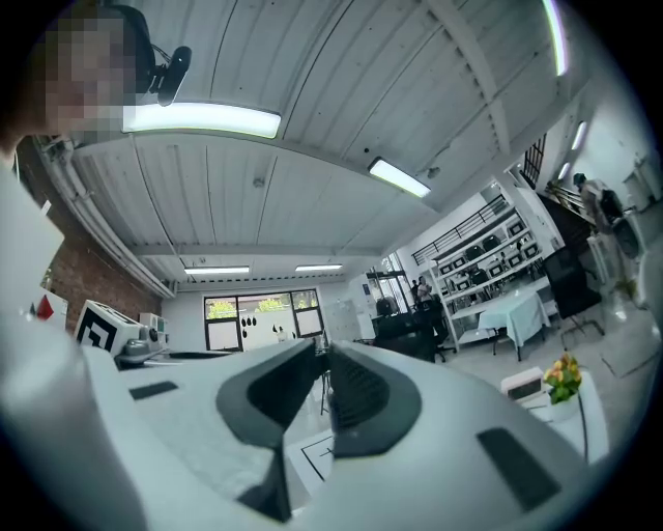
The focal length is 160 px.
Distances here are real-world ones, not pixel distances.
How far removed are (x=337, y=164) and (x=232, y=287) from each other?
13.397ft

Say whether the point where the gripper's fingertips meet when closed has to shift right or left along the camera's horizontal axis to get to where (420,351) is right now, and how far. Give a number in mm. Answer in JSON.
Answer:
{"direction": "right", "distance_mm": 751}

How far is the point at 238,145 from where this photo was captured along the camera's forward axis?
105.4 centimetres

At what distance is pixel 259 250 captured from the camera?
2.839m

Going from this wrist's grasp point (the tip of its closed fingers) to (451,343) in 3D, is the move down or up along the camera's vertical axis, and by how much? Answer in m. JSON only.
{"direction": "down", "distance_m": 1.604}

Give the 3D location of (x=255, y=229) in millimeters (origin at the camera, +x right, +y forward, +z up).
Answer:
(-1109, 2437, 583)

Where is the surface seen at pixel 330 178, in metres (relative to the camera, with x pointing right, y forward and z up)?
(0.108, 1.882, 1.119)

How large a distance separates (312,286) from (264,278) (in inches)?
60.77

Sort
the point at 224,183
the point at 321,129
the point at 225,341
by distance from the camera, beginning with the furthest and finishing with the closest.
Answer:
the point at 225,341, the point at 224,183, the point at 321,129

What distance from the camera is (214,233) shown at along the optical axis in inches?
88.03

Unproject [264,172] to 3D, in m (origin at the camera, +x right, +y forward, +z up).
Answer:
(-0.661, 1.582, 1.057)

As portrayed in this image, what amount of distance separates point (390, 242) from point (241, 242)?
3.516m

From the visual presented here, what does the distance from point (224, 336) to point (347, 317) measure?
3640 mm

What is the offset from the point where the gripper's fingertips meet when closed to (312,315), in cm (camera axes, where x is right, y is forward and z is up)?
(-32.8, 481.8, -158.8)

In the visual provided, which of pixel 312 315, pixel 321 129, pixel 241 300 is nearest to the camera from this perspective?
pixel 321 129

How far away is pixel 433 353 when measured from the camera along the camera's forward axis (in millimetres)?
942

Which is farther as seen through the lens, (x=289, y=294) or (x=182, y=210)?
(x=289, y=294)

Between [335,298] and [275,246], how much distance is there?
2.728 meters

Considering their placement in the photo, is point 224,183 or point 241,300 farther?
point 241,300

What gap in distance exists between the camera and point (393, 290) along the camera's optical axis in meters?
5.346

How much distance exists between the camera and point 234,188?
1.637 meters

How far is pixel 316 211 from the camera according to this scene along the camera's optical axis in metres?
2.391

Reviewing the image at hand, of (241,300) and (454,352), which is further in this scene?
(241,300)

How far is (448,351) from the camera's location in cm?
242.2

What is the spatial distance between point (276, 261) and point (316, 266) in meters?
0.973

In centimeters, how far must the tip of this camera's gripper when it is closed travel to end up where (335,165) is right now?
174.3

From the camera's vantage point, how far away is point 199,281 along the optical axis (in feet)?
11.713
